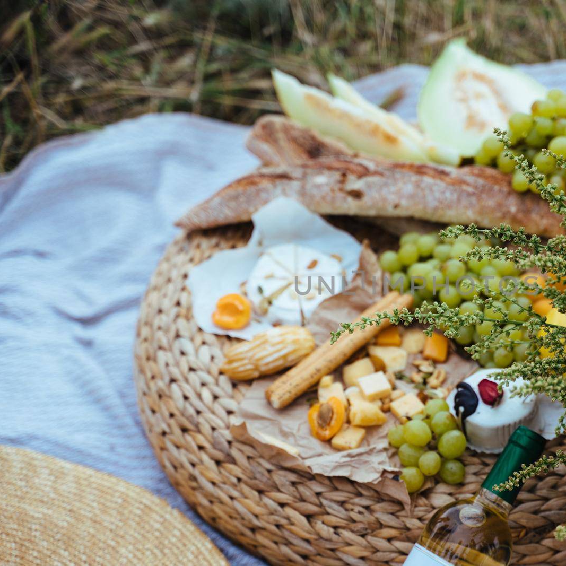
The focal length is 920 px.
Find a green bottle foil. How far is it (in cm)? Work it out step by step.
Pixel: (514, 461)
Edges: (494, 493), (533, 431)
Span in the image = √((533 − 494)² + (493 − 431)²) = 73 px
Actual span ≈ 5.4 cm
Depth = focal length × actual span ÷ span in the image = 920 × 5.4 ÷ 73 = 68.1 cm
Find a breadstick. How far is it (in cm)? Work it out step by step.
Pixel: (331, 354)
Edges: (268, 401), (409, 294)
Span in the image = √((409 − 268)² + (401 − 294)²) = 177 px
Actual span ≈ 16.1 cm
Depth = focal length × actual span ÷ span in the image = 920 × 16.1 ÷ 177 = 83.7 cm
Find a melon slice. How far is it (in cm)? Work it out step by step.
Pixel: (342, 120)
Edges: (273, 85), (424, 161)
Span in the image = √((424 − 273)² + (161 − 85)²) = 169 px
Actual span ≈ 18.8 cm
Depth = focal length × actual span ÷ span in the image = 920 × 18.8 ÷ 169 = 102.3 cm
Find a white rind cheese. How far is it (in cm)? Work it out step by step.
Pixel: (293, 283)
Edges: (249, 298), (341, 266)
Span in the image = √((341 − 249)² + (298 − 266)²) = 97 px
Actual span ≈ 9.7 cm
Depth = focal length × actual span ÷ span in the image = 920 × 9.7 ÷ 97 = 92.0 cm
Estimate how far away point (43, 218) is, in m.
1.12
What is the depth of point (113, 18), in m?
1.39
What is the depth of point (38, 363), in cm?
98.3
